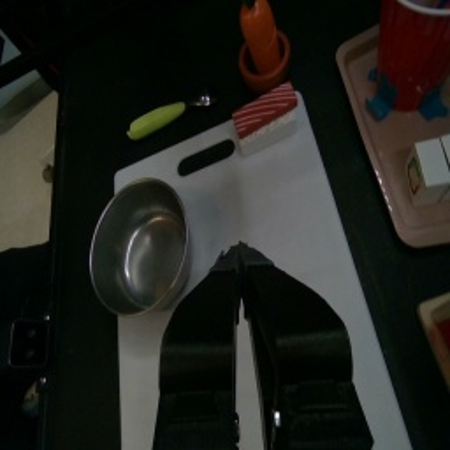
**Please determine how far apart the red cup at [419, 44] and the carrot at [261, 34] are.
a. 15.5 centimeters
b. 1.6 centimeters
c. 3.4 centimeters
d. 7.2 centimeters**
a. 15.5 centimeters

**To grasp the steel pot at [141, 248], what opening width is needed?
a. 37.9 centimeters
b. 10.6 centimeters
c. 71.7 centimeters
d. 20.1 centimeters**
b. 10.6 centimeters

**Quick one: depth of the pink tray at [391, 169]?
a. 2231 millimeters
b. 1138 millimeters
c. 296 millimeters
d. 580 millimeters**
c. 296 millimeters

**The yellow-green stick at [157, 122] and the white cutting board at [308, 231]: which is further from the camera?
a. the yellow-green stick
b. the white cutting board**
a. the yellow-green stick

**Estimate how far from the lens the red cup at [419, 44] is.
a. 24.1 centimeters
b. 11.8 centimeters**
a. 24.1 centimeters

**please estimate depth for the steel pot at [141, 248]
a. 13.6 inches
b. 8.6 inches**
a. 13.6 inches

